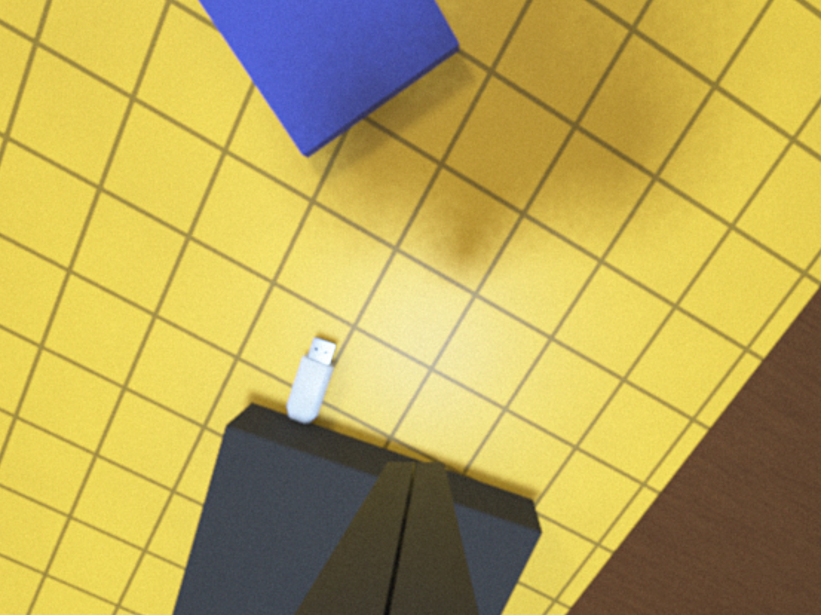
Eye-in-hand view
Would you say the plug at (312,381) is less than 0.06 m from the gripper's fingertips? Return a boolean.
False
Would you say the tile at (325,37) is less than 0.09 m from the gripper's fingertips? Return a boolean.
False
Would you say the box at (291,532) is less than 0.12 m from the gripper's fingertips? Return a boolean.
False
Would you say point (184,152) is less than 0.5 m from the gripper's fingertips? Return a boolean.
True
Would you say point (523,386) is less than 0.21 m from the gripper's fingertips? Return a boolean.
True
